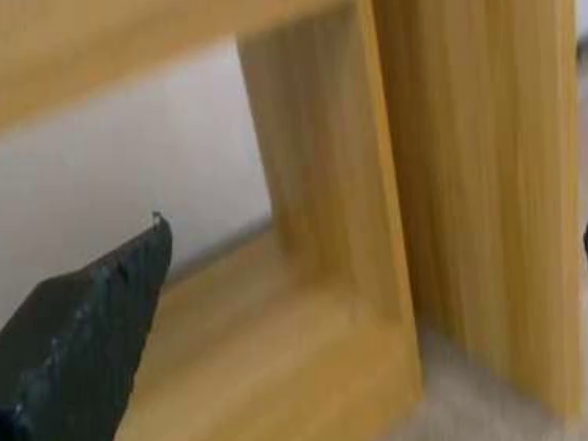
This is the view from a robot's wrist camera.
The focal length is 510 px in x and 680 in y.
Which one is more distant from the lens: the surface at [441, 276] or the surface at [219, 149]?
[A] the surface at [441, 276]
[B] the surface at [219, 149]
[B] the surface at [219, 149]
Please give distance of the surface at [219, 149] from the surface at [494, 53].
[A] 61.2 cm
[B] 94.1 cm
[A] 61.2 cm
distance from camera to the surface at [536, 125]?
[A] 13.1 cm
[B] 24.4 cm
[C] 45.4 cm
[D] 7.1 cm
[C] 45.4 cm
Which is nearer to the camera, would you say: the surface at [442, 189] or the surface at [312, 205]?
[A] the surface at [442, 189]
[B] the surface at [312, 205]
[A] the surface at [442, 189]
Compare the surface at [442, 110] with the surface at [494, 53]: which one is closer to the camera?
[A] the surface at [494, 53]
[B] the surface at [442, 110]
[A] the surface at [494, 53]
